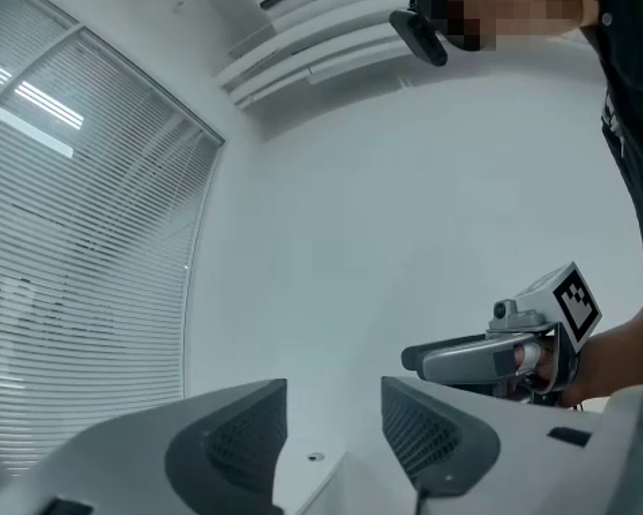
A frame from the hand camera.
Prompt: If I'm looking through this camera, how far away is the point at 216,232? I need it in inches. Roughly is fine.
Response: 44 inches.

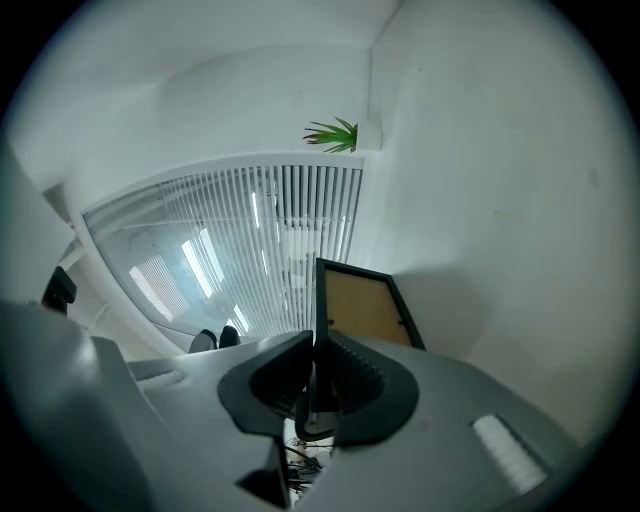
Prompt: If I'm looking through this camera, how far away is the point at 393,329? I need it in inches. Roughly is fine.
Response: 5 inches.

